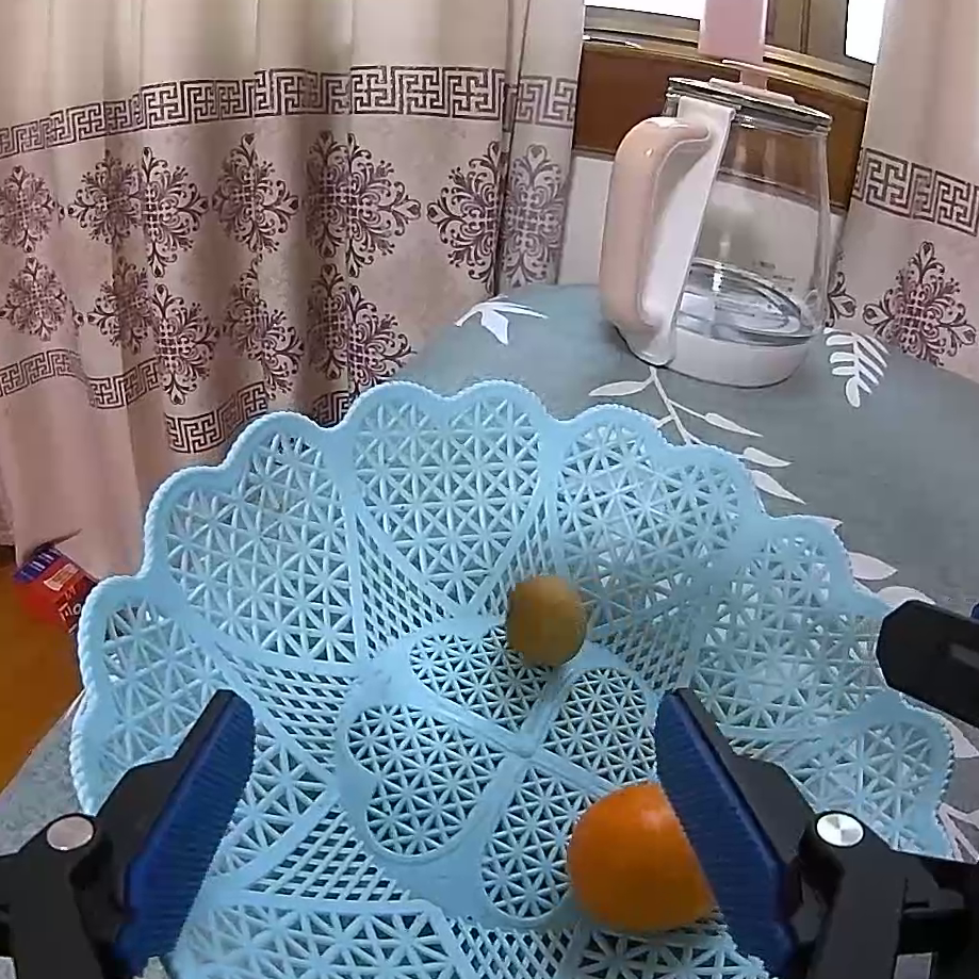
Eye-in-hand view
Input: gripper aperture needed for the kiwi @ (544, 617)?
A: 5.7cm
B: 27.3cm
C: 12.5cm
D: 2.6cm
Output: D
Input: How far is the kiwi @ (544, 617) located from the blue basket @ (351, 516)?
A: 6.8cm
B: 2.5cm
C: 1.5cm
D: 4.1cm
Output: A
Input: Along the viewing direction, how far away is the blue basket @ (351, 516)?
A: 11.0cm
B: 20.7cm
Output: B
